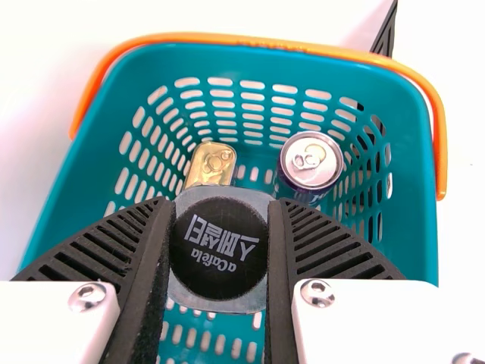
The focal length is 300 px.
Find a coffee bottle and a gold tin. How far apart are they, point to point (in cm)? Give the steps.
Coffee bottle: pixel (219, 246), depth ≈ 11.0 cm
Gold tin: pixel (213, 162), depth ≈ 37.5 cm
Offset in the image plane ≈ 5.2 cm
Depth offset = 37.5 - 11.0 = 26.5 cm
Total distance = √(offset in the image plane² + depth offset²) = √(5.2² + 26.5²) = 27.0 cm
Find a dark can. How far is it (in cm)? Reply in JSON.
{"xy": [311, 161], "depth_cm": 25.8}
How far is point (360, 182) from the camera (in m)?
0.30
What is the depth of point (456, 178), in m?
0.26
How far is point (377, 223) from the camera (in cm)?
25.2
